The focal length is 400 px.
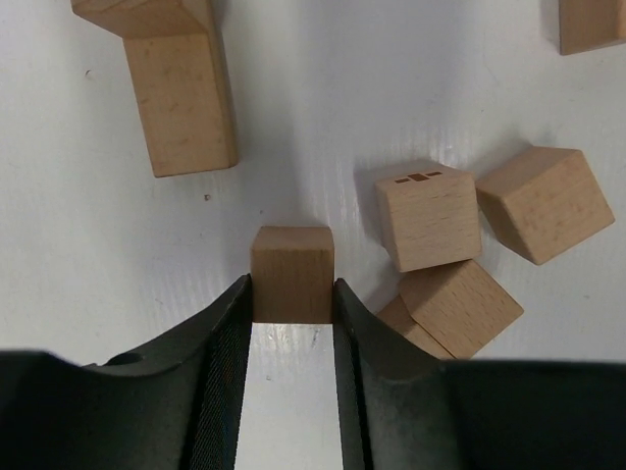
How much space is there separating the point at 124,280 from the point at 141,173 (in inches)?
1.90

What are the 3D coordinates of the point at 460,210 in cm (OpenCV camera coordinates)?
(5.0, -0.8, 13.5)

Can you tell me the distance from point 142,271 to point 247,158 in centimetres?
6.8

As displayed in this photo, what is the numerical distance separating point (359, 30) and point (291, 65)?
0.093 ft

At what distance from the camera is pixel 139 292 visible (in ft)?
0.572

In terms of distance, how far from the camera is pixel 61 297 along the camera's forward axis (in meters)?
0.175

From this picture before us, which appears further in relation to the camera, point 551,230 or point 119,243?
point 119,243

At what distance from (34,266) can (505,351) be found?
214 mm

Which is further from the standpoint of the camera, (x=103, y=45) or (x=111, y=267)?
(x=111, y=267)

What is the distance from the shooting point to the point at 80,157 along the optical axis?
0.524ft

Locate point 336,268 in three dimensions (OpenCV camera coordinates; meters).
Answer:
(0.010, 0.014, 0.171)

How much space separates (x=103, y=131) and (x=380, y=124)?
110mm

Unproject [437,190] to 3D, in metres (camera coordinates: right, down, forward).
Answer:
(0.042, -0.015, 0.134)

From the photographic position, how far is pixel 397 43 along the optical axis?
14.9 cm

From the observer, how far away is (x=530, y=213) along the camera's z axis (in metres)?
0.135

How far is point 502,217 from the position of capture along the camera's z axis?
144 millimetres

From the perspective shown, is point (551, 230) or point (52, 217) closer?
point (551, 230)

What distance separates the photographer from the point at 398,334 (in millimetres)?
93

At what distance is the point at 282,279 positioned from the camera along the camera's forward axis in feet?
0.462

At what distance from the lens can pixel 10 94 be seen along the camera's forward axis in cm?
15.4

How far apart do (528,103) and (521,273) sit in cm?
7.0
